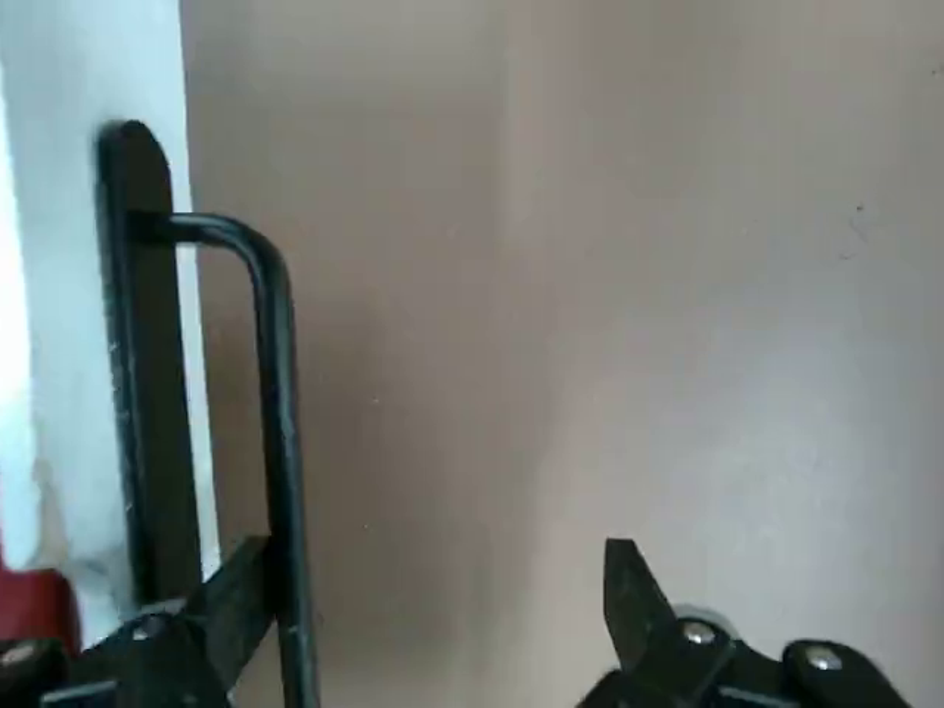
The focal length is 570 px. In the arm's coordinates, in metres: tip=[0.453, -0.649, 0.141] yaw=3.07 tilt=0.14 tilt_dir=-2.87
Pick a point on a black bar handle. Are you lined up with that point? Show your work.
Black bar handle: pixel (273, 427)
Where the gripper would land: (428, 440)
Gap right in the picture ≈ -0.038 m
Gap up in the picture ≈ 0.040 m
Picture right, in the arm's axes = (cos(yaw), sin(yaw)) = (cos(3.07), sin(3.07)) = (-0.997, 0.072)
Picture up, in the arm's axes = (-sin(yaw), cos(yaw)) = (-0.072, -0.997)
Move = gap right × picture right + gap up × picture up = -0.038 × (-0.997, 0.072) + 0.040 × (-0.072, -0.997) = (0.035, -0.043) m
New position = tip + move = (0.453, -0.649) + (0.035, -0.043) = (0.488, -0.692) m
Distance to move = √(0.035² + (-0.043)²) = 0.055 m
Lined up (within 0.02 m)? 0.055 ≥ 0.02, so no
